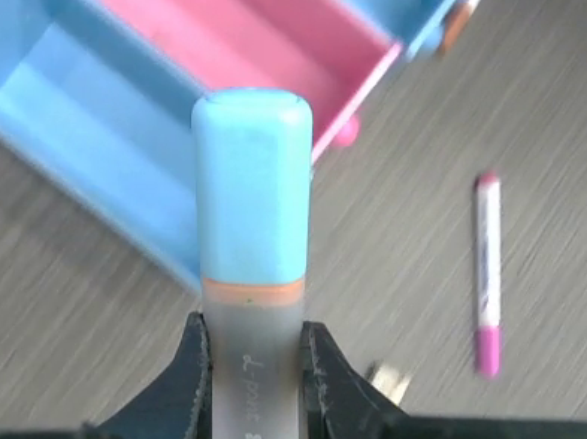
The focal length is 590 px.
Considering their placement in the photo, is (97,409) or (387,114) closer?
(97,409)

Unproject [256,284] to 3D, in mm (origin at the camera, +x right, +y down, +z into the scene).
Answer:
(-8, 14, 127)

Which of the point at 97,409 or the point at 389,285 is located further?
the point at 389,285

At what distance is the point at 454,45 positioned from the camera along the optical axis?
0.38 m

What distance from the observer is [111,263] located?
33.0 centimetres

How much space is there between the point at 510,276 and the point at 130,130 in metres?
0.25

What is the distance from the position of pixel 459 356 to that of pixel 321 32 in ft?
0.68

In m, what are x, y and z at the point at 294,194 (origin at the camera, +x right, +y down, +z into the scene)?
(0.000, -0.005, 0.122)

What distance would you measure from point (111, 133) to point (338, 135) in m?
0.13

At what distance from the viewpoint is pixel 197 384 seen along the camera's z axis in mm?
99

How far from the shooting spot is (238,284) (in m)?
0.13

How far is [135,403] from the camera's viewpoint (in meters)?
0.09

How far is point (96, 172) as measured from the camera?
1.082 ft

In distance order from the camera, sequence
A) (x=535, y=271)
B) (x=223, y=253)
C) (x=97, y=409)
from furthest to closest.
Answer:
(x=535, y=271)
(x=97, y=409)
(x=223, y=253)

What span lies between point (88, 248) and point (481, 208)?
235mm

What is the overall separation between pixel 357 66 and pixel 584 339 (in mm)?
226

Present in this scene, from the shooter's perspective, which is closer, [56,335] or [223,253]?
[223,253]

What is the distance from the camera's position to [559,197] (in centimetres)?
38.0

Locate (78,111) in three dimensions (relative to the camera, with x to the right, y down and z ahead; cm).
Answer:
(-12.2, -6.1, 33.2)

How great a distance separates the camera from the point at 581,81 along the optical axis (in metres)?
0.39

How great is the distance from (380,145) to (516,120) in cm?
9.2

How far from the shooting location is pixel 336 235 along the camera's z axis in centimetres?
35.3

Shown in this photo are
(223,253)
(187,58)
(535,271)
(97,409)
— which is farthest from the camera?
(535,271)
